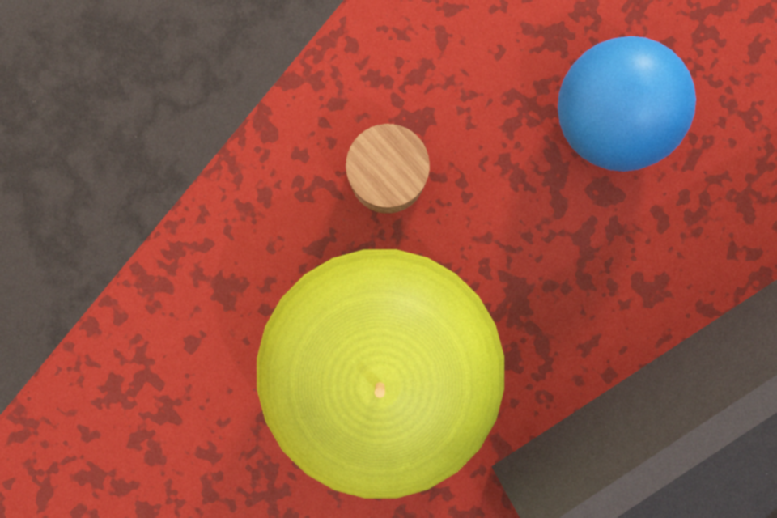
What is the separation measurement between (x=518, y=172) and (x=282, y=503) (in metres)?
0.142

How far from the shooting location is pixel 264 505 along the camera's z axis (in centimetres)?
27.8

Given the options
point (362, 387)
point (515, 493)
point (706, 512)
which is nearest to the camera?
point (362, 387)

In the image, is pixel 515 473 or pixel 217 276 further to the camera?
pixel 217 276

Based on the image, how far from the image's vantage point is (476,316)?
8.95 inches

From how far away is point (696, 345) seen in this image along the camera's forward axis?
0.874 feet

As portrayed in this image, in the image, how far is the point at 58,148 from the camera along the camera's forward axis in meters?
0.986

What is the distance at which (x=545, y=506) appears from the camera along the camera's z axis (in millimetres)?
217

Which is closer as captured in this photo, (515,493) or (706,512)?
(515,493)

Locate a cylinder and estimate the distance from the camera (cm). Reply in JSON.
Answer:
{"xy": [388, 167], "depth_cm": 25.5}

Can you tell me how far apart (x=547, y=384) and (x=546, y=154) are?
80 millimetres

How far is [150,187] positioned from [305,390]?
32.50 inches

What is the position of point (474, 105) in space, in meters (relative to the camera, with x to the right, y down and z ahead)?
(0.030, -0.054, 0.281)

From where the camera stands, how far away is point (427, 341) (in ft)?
0.701

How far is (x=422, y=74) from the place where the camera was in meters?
0.281

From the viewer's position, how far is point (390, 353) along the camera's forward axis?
0.694 feet

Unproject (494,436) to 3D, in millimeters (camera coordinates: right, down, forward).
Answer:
(37, 62, 279)

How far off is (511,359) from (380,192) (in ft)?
0.251
